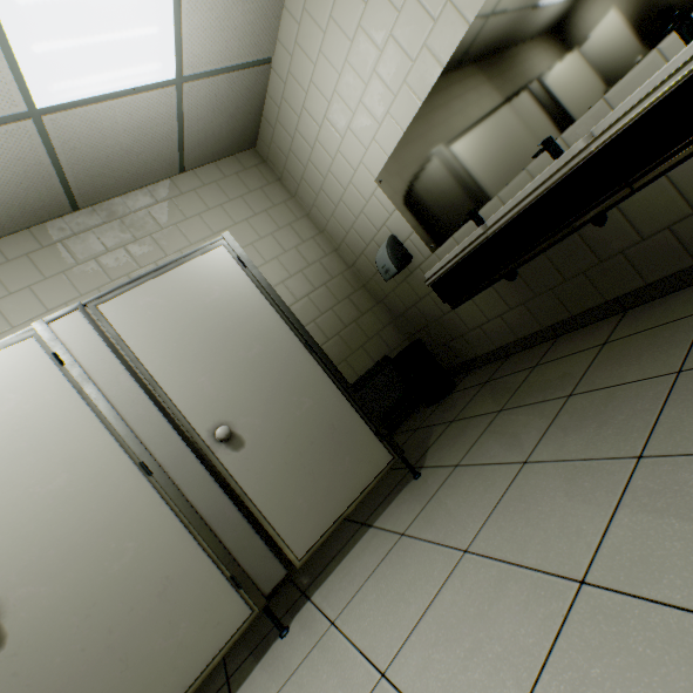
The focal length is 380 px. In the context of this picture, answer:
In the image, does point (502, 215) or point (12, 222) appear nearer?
point (502, 215)

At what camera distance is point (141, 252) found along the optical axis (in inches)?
132

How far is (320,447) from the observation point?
2197 millimetres

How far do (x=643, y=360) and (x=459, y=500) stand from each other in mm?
1086

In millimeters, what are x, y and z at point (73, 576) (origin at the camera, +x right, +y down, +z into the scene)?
(-1138, 959, 1577)

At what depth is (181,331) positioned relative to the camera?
2.12 meters

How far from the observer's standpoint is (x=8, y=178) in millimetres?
2626

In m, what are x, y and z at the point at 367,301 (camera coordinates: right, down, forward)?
(0.23, -0.48, 4.08)

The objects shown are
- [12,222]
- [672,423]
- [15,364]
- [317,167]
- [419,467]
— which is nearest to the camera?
[672,423]

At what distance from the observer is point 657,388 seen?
1496 millimetres

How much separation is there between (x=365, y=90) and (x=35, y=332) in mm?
2664

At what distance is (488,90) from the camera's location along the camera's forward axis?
2238 millimetres

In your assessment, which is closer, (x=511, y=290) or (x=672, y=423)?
(x=672, y=423)

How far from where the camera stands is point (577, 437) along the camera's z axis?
5.19 ft

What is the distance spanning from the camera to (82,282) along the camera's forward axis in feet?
10.2

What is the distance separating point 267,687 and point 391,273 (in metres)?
2.86

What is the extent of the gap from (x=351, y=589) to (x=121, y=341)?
5.58ft

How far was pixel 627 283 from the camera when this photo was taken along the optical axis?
2.27m

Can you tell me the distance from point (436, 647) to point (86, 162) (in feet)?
12.2

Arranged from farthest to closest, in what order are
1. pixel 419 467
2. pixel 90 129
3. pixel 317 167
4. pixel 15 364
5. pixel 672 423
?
pixel 317 167, pixel 90 129, pixel 419 467, pixel 15 364, pixel 672 423

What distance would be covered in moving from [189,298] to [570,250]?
7.84ft

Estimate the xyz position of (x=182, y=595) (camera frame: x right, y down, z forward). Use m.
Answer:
(-0.75, 1.14, 1.72)
